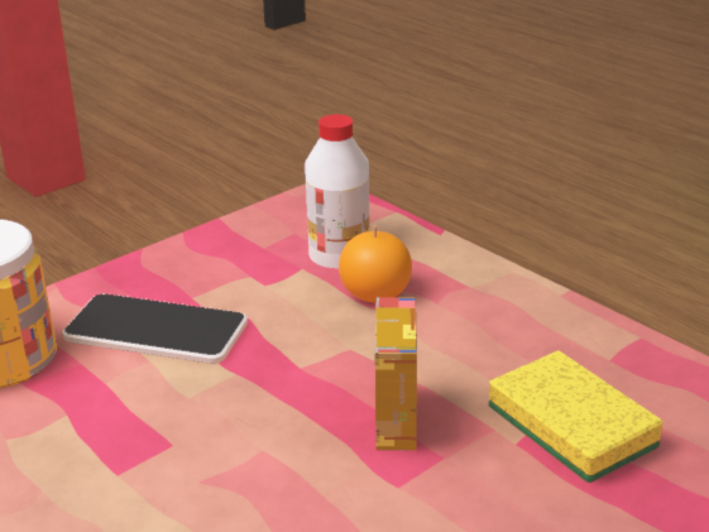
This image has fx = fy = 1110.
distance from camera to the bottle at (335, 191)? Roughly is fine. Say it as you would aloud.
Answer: Ninety-eight centimetres.
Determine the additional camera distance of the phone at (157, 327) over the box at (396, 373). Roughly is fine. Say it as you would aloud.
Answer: Sixteen centimetres.
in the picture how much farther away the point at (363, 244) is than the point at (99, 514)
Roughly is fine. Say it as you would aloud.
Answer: Twenty centimetres.
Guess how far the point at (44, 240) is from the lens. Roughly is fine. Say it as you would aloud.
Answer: Two hundred eighty-one centimetres.
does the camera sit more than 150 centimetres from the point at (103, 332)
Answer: No.
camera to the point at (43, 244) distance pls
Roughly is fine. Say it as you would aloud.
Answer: Two hundred seventy-nine centimetres.
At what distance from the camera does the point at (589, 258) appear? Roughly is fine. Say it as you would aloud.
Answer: Two hundred sixty-eight centimetres.
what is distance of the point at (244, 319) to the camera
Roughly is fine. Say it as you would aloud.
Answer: Ninety-four centimetres.
